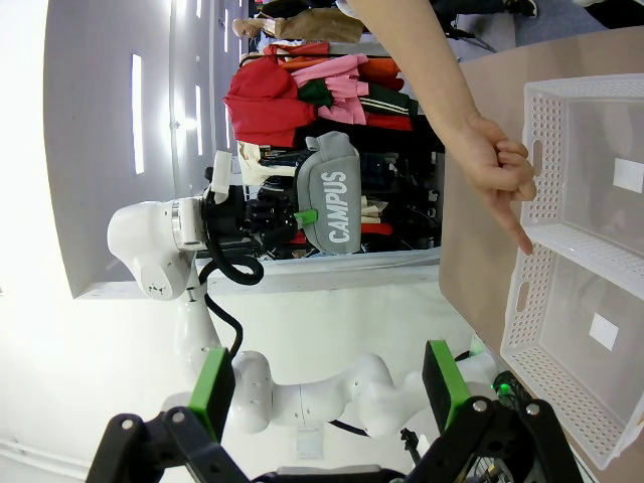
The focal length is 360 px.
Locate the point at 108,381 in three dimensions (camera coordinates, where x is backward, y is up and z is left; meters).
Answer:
(-1.913, -0.845, 1.352)

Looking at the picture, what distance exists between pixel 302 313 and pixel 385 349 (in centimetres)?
54.9

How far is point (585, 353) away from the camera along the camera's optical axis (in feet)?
1.361

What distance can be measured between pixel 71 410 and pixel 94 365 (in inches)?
21.96

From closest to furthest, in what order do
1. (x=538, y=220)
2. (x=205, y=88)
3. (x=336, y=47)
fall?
(x=538, y=220), (x=336, y=47), (x=205, y=88)

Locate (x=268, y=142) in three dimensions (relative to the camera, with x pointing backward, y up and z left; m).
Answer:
(-1.740, 0.520, 0.270)

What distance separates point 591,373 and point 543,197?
0.267 metres

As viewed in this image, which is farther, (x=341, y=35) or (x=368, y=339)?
(x=341, y=35)

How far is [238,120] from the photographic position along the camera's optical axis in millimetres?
1728

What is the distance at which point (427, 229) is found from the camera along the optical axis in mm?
2598

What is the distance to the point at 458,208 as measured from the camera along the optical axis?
0.829 metres

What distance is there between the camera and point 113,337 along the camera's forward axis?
1832 mm

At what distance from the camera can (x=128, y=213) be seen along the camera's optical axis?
1.735ft

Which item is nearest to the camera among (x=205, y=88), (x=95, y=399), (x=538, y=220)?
(x=538, y=220)

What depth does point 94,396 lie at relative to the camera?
6.375ft

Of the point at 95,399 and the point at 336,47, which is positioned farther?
the point at 336,47

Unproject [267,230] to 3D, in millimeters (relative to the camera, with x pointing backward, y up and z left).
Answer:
(-551, 25, 85)

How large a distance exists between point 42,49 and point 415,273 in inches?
98.06

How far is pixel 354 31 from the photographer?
247.6cm

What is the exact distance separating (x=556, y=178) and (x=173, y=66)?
13.182ft

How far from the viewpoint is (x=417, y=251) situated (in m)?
2.461

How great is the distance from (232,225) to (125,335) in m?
1.711

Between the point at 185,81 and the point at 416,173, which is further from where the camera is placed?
the point at 185,81
